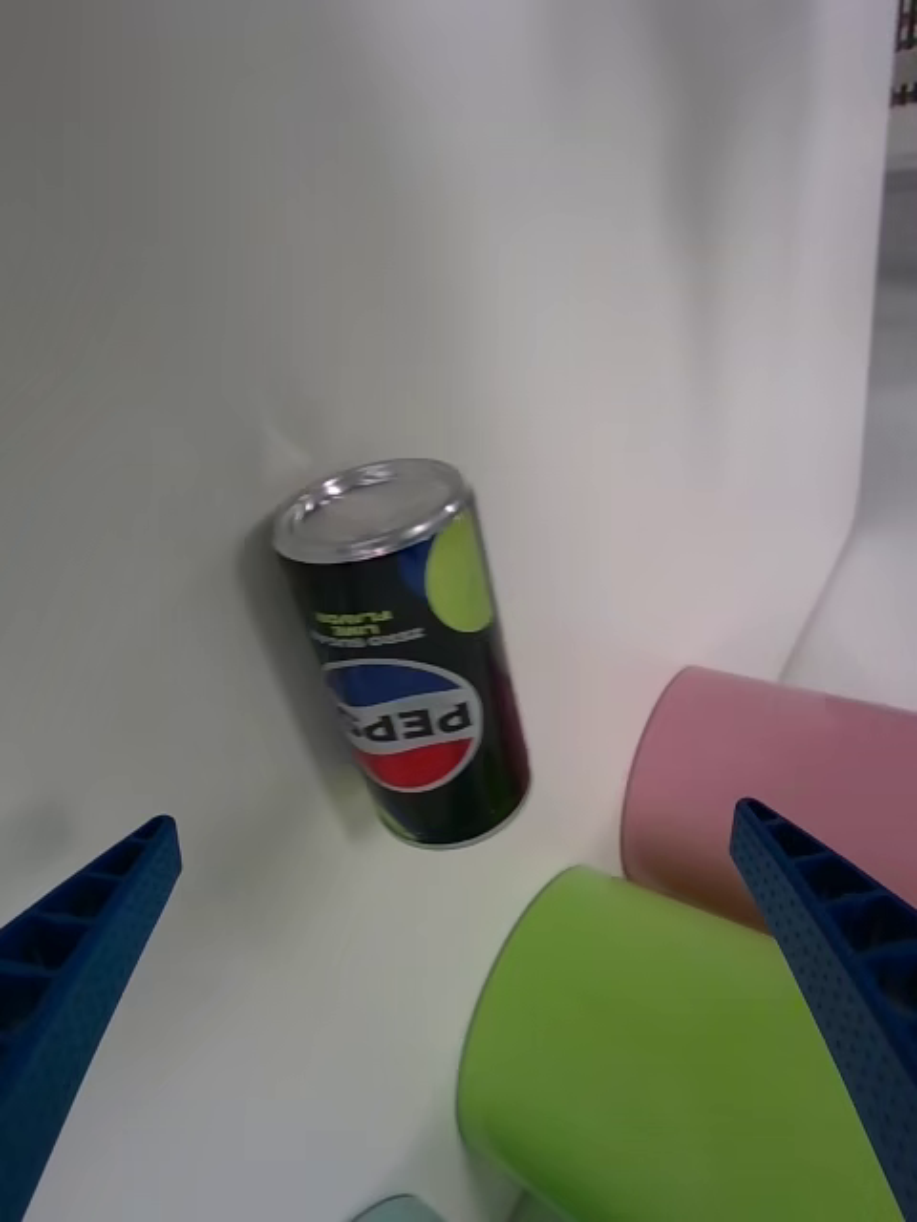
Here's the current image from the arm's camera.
the can width estimate (cm): 4.8
camera range to the can (cm): 18.4
the can length estimate (cm): 11.5
